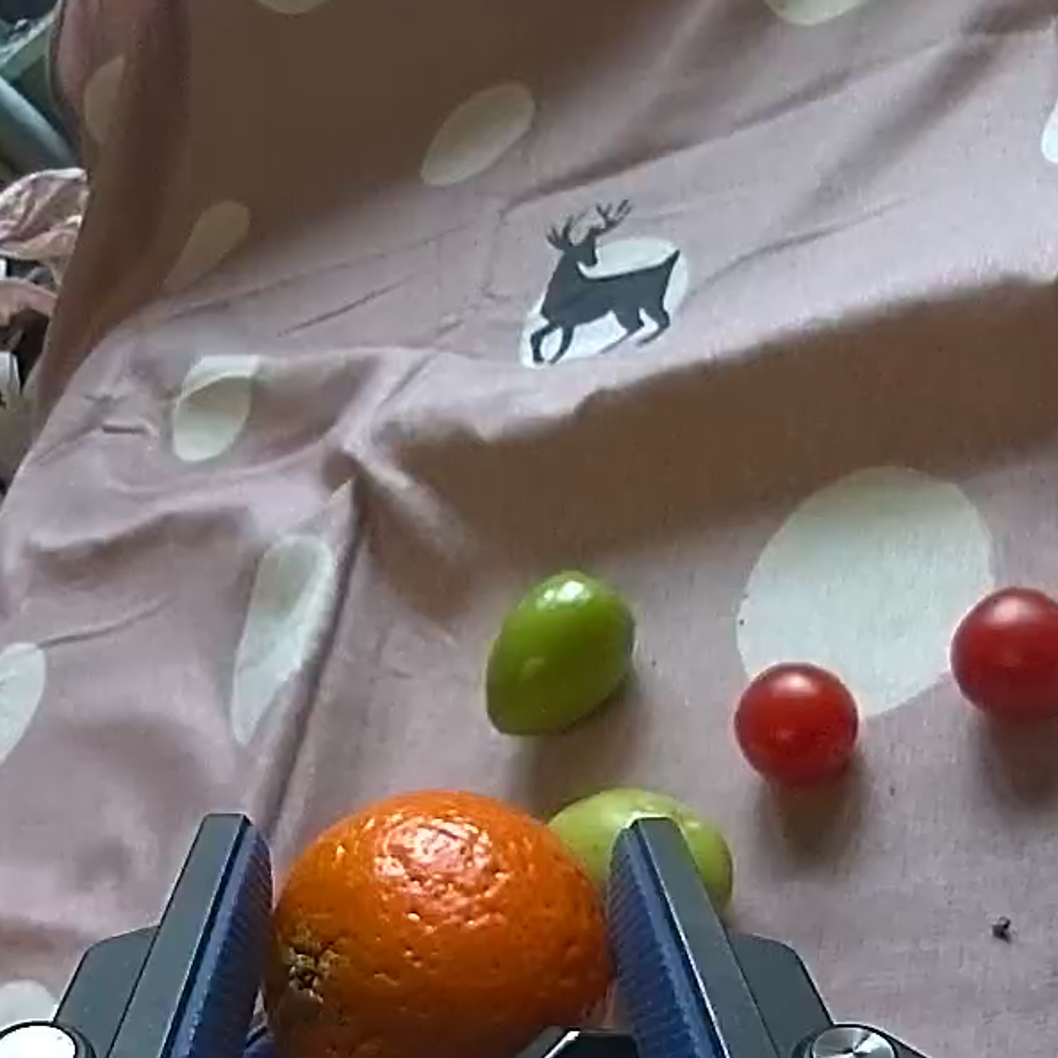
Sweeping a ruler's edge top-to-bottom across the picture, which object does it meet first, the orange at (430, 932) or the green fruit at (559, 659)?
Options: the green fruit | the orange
the green fruit
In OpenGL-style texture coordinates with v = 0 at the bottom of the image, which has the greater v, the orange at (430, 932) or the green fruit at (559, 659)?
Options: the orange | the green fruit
the green fruit
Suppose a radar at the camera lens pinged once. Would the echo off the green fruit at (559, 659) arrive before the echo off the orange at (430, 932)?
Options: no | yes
no
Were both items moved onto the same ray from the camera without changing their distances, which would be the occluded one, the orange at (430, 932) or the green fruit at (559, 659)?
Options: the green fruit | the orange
the green fruit
